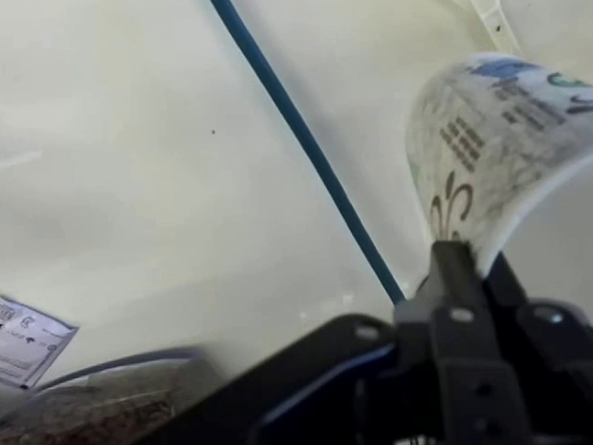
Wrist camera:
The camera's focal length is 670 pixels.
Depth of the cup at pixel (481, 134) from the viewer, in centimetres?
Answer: 18.2 cm.
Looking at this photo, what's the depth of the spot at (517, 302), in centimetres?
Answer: 13.3 cm.
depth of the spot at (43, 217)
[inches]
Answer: 16.3 in.
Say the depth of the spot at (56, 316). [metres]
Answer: 0.468 m.
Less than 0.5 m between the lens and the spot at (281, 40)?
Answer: Yes.
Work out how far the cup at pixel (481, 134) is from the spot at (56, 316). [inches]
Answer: 14.5 in.
